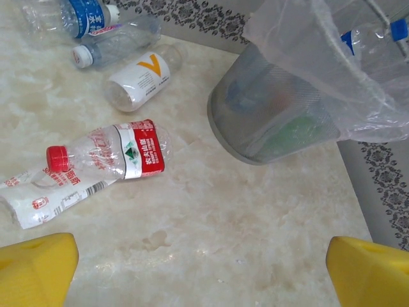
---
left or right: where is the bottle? Left
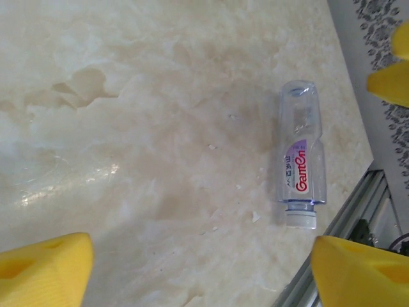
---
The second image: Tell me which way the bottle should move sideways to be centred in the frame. Left
